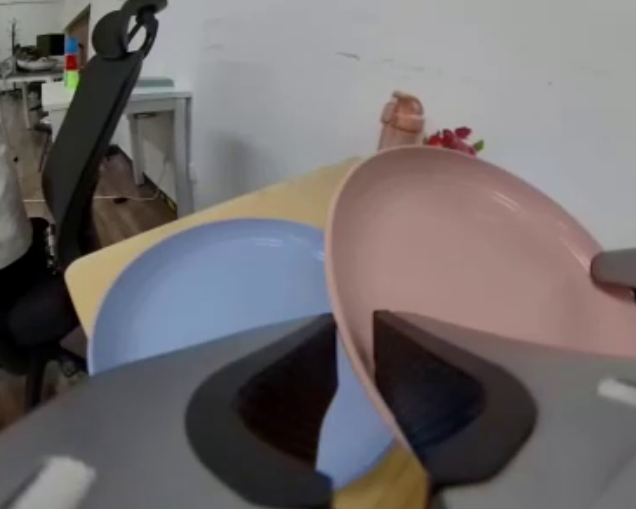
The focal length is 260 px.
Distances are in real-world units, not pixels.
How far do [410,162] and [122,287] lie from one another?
25.4cm

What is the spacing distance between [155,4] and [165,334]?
67.2 centimetres

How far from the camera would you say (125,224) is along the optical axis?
1.36 meters

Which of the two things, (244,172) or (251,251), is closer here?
(251,251)

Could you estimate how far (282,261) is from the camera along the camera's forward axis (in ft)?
0.90

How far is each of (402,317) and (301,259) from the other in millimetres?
180

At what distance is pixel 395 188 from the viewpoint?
0.17 meters

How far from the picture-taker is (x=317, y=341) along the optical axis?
103mm

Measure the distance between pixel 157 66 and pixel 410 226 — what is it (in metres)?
1.62

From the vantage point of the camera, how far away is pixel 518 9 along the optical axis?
0.828 feet

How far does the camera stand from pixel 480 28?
1.027 ft

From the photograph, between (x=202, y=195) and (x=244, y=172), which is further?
(x=202, y=195)

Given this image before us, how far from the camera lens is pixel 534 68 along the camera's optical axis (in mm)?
297

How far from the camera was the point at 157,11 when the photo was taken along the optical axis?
0.40 m

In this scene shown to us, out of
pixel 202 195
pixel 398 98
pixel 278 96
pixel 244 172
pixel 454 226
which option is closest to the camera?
pixel 454 226

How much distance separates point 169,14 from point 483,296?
159.8cm

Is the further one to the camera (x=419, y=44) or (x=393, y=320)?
(x=419, y=44)

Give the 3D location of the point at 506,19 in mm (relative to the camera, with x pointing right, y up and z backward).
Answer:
(349, 413, -276)

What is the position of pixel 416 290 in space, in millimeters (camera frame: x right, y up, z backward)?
(61, -25, -159)

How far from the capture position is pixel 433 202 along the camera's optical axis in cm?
18.2

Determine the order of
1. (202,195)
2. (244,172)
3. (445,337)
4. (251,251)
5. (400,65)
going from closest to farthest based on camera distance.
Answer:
(445,337) → (251,251) → (400,65) → (244,172) → (202,195)

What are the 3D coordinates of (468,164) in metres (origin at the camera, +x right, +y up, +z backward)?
(0.125, 0.071, -0.185)

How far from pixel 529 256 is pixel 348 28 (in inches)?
24.24
